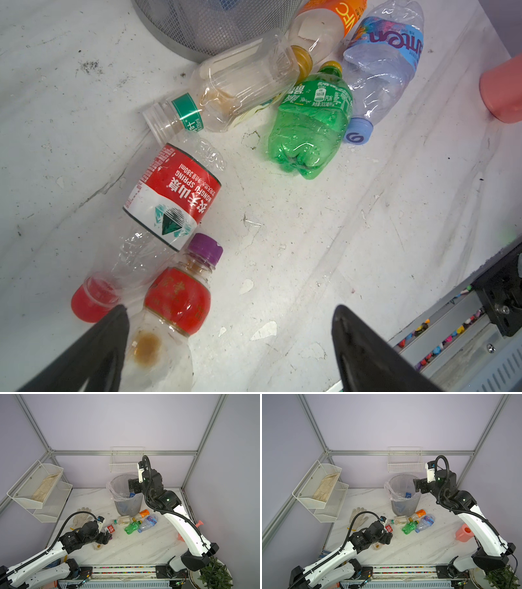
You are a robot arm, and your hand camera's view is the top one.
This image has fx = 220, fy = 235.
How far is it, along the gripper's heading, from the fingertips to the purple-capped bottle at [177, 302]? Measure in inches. 2.2 inches
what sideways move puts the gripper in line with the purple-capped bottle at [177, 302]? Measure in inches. left by 1.6 inches
